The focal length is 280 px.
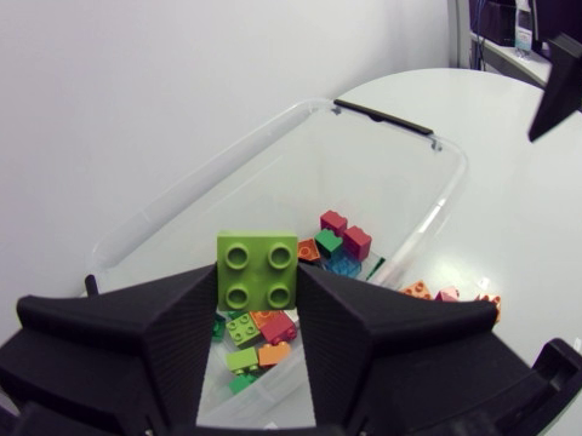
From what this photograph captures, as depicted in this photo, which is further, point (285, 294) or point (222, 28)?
point (222, 28)

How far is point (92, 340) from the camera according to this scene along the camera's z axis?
35 mm

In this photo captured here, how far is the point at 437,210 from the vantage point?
152mm

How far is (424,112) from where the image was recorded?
521 mm

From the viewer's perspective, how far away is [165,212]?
0.743 ft

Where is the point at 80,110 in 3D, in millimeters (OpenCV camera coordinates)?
(-295, -149, 283)

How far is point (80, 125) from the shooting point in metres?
0.292

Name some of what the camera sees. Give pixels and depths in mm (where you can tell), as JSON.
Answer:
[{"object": "lime brick", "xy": [257, 269], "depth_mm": 100}, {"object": "clear container", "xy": [243, 153]}]

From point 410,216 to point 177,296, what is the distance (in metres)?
0.246

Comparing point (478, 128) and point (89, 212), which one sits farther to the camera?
point (478, 128)

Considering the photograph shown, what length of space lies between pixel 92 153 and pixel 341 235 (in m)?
0.378

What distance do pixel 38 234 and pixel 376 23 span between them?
3.168 feet

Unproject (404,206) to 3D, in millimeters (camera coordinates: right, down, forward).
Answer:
(114, -10, 259)

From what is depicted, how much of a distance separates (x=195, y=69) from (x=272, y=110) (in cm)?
19.4

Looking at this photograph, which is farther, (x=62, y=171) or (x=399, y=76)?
(x=399, y=76)

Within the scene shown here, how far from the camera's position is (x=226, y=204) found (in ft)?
0.866

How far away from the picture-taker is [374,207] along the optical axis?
0.298 metres

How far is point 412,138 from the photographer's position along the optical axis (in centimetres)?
20.8
